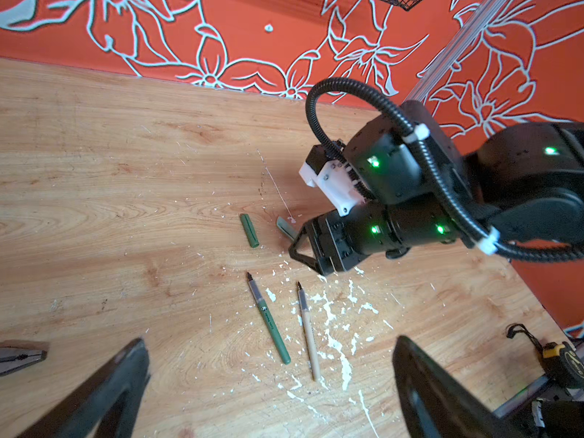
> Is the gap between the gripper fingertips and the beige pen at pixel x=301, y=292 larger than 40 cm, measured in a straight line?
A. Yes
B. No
B. No
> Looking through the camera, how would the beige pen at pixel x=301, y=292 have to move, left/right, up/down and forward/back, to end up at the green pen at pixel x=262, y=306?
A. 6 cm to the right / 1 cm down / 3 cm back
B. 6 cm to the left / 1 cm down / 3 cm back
B. 6 cm to the left / 1 cm down / 3 cm back
